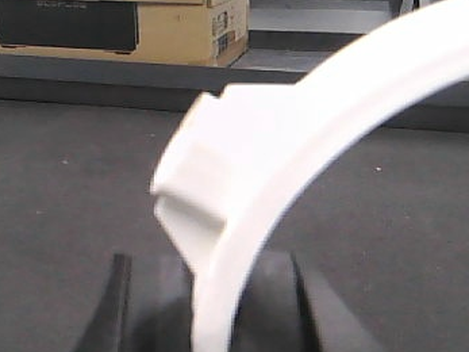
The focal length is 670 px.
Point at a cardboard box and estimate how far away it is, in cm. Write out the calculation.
Pixel: (196, 34)
Opposite edges: (88, 2), (88, 58)
Size in pixels = 58 − 2 = 56 px
Physical size ≈ 8.4 cm
Depth = focal length × physical size / size in pixels = 670 × 8.4 / 56 = 100.5 cm
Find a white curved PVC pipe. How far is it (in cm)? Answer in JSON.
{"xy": [246, 149], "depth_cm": 9.2}
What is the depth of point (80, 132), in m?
0.951
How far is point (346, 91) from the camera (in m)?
0.091
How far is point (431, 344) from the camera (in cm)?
56.1
